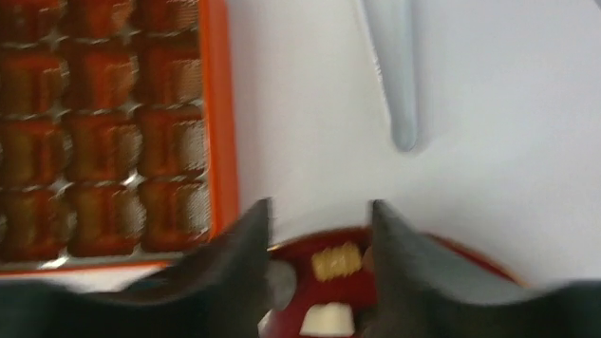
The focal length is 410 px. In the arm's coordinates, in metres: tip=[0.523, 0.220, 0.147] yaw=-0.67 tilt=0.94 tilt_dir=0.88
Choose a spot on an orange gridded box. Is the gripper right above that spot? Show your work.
Orange gridded box: pixel (81, 149)
Where the gripper would land: (315, 196)
Offset right in the image ≈ -0.145 m
Offset up in the image ≈ 0.029 m
Image right, in the arm's axes = (cos(yaw), sin(yaw)) = (cos(-0.67), sin(-0.67)) = (0.784, -0.621)
Image up, in the arm's axes = (-sin(yaw), cos(yaw)) = (0.621, 0.784)
Move = offset right * image right + offset up * image up = -0.145 * (0.784, -0.621) + 0.029 * (0.621, 0.784) = (-0.096, 0.113) m
Goal = tip + move = (0.523, 0.220) + (-0.096, 0.113) = (0.427, 0.333) m
Distance to move = sqrt((-0.096)^2 + 0.113^2) = 0.148 m
Lined up (within 0.02 m)? 0.148 >= 0.02, so no
